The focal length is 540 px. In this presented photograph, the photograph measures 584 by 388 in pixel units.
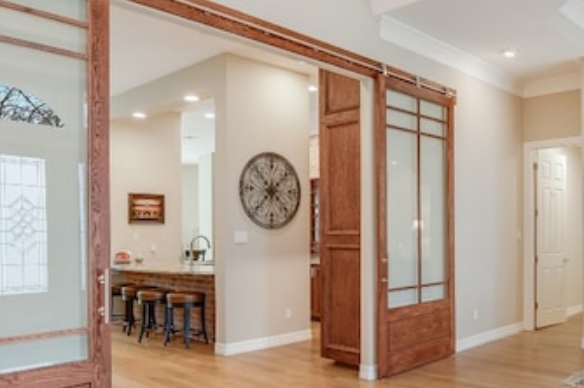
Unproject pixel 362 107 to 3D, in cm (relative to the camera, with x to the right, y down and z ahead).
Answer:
(68, -79, 500)

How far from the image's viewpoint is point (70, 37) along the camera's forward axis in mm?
3103

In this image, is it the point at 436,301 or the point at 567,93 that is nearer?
the point at 436,301

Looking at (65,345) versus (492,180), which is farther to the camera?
(492,180)

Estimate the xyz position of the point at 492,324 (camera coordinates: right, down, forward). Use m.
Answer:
(2.47, 1.60, 6.24)

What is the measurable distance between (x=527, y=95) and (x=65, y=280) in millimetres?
6165

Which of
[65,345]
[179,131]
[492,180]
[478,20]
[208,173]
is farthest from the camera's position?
[208,173]

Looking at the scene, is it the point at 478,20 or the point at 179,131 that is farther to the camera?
the point at 179,131

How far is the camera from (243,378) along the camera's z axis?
496 cm

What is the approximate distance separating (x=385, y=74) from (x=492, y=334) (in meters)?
3.46

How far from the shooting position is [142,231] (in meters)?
9.04

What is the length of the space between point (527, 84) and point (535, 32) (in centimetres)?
189

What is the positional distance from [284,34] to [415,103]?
1.85 metres

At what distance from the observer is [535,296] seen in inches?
267

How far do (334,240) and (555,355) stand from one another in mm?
2672

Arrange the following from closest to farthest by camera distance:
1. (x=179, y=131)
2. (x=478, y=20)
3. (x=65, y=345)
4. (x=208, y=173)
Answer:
1. (x=65, y=345)
2. (x=478, y=20)
3. (x=179, y=131)
4. (x=208, y=173)

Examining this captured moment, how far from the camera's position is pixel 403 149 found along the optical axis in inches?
206

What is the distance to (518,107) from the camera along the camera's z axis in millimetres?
6958

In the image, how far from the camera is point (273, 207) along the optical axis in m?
6.60

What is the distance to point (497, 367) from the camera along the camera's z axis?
492 cm

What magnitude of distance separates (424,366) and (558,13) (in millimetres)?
3673

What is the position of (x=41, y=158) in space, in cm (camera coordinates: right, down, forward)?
(-124, -17, 297)

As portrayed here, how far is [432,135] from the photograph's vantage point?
5542 mm
